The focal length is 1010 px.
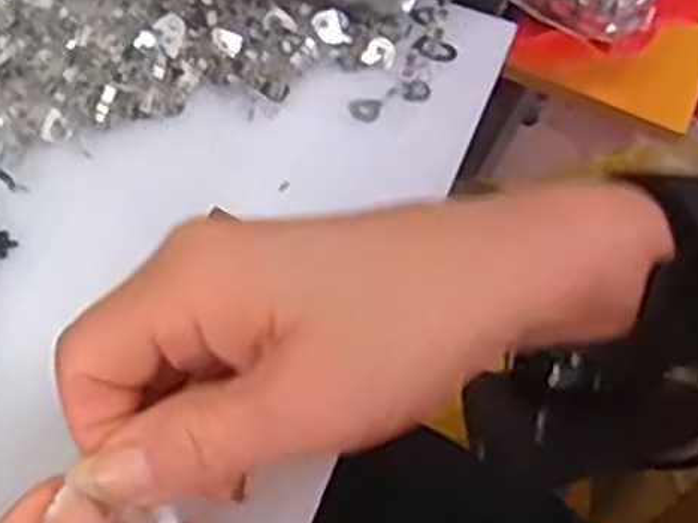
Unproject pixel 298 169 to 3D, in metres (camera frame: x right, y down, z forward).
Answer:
(-0.020, -0.035, 0.381)

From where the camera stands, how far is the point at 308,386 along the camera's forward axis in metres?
0.239

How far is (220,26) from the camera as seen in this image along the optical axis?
15.77 inches

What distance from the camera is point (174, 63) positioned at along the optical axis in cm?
38.5

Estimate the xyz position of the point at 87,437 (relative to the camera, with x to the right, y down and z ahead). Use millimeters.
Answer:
(-65, 43, 250)

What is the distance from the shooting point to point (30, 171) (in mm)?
356

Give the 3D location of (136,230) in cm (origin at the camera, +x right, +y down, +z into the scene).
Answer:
(-7.6, -1.1, 35.2)

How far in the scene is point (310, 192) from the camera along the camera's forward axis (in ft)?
1.240

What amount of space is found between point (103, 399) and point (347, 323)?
2.47 inches

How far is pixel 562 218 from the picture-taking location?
26.4cm

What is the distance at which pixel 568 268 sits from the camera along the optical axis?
0.261 m

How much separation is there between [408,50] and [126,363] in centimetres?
21.7

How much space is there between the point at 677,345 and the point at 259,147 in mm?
163

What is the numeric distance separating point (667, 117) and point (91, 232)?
0.532 m

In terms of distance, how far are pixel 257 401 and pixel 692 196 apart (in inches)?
4.86

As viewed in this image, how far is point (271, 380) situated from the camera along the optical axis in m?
0.238

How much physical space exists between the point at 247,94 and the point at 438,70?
79 mm

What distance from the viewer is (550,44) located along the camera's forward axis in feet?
2.447
